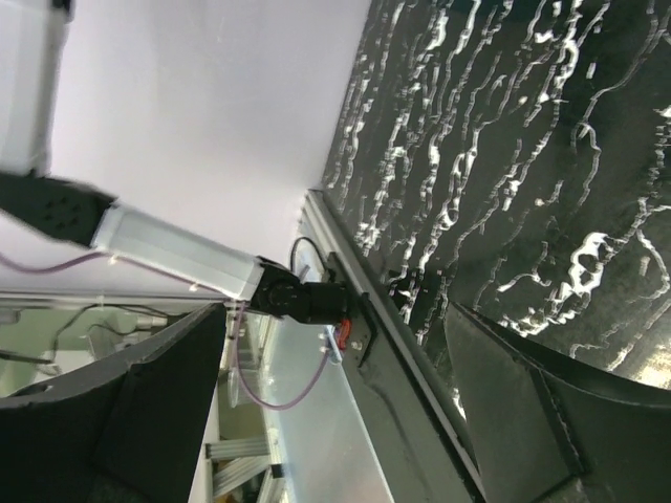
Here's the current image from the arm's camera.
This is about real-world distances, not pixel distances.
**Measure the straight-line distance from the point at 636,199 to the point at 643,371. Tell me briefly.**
Roughly 10.2 cm.

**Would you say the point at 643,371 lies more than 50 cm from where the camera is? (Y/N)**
N.

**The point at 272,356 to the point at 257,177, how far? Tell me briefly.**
About 44.7 cm.

